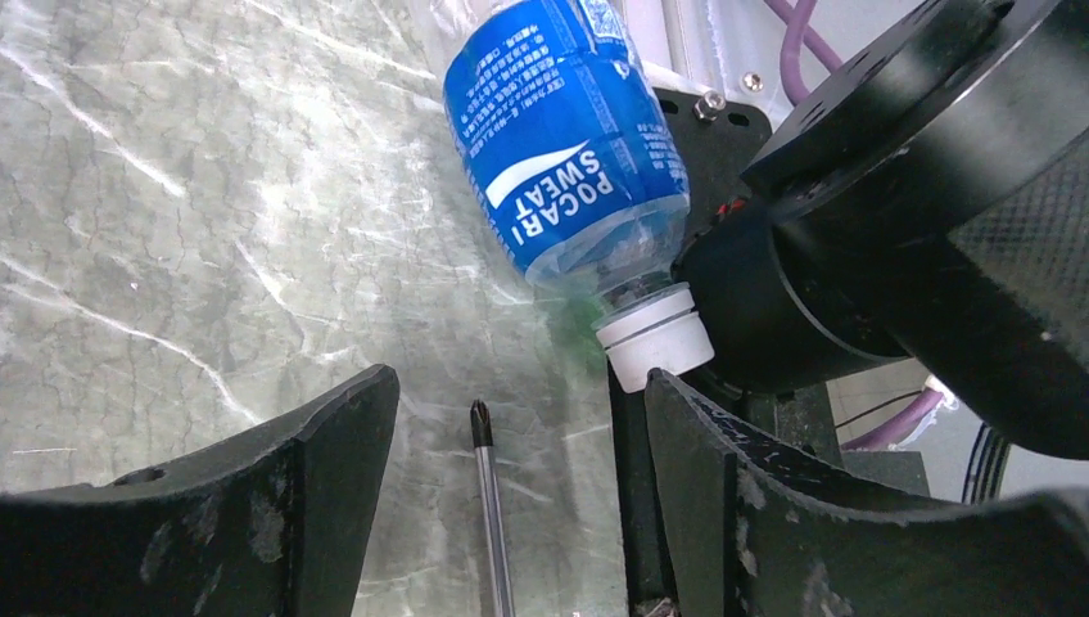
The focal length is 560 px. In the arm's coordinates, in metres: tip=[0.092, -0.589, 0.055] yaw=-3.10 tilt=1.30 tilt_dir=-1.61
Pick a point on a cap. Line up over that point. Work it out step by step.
Cap: pixel (651, 337)
Spot straight below the gripper: (495, 405)
Gap right in the image ≈ 0.036 m
Gap up in the image ≈ 0.013 m
Image right, in the arm's axes = (cos(yaw), sin(yaw)) = (cos(-3.10), sin(-3.10)) = (-0.999, -0.042)
Image up, in the arm's axes = (-sin(yaw), cos(yaw)) = (0.042, -0.999)
Move = gap right × image right + gap up × image up = 0.036 × (-0.999, -0.042) + 0.013 × (0.042, -0.999) = (-0.035, -0.014) m
New position = tip + move = (0.092, -0.589) + (-0.035, -0.014) = (0.057, -0.603) m
Distance to move = √((-0.035)² + (-0.014)²) = 0.038 m
Lined up before moving (within 0.02 m)? 0.038 ≥ 0.02, so no
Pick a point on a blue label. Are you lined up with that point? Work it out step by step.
Blue label: pixel (557, 121)
Spot straight below the gripper: (495, 405)
Gap right in the image ≈ 0.002 m
Gap up in the image ≈ 0.065 m
Image right, in the arm's axes = (cos(yaw), sin(yaw)) = (cos(-3.10), sin(-3.10)) = (-0.999, -0.042)
Image up, in the arm's axes = (-sin(yaw), cos(yaw)) = (0.042, -0.999)
Move = gap right × image right + gap up × image up = 0.002 × (-0.999, -0.042) + 0.065 × (0.042, -0.999) = (0.001, -0.065) m
New position = tip + move = (0.092, -0.589) + (0.001, -0.065) = (0.093, -0.654) m
Distance to move = √(0.001² + (-0.065)²) = 0.065 m
Lined up (within 0.02 m)? 0.065 ≥ 0.02, so no
